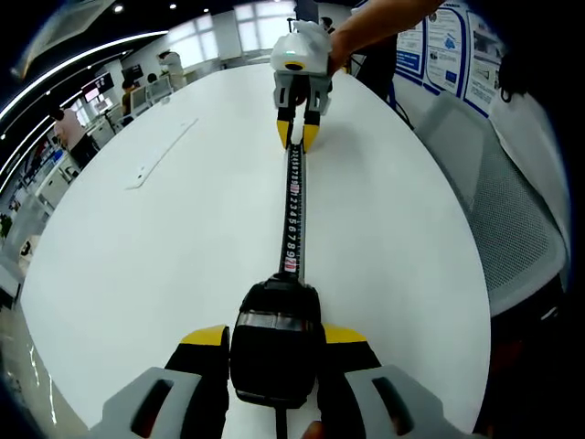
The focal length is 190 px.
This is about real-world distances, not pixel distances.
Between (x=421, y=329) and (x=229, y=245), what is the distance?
0.739 feet

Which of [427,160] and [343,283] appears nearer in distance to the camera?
[343,283]

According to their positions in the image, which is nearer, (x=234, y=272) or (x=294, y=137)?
(x=234, y=272)

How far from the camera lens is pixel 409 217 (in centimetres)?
21.4

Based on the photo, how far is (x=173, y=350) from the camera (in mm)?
144

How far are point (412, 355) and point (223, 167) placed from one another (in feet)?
1.161

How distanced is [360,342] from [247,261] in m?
0.142

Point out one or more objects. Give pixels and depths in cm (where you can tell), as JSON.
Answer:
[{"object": "case", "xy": [276, 341], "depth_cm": 7.5}, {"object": "mesh chair", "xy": [498, 210]}, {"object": "blade", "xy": [292, 202], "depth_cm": 23.1}]

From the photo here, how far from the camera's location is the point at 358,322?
153 millimetres

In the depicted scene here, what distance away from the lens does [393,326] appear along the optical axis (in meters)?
0.146

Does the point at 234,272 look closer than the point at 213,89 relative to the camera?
Yes

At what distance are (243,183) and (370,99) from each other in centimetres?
57.3

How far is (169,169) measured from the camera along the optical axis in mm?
313

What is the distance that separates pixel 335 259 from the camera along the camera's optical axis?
0.191m

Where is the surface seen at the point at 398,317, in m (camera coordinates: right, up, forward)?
(0.113, -0.083, 0.150)

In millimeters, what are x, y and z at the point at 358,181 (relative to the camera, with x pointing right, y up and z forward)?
(109, 72, 254)

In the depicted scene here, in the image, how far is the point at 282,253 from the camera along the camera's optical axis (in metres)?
0.194

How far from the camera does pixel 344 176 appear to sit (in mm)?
260
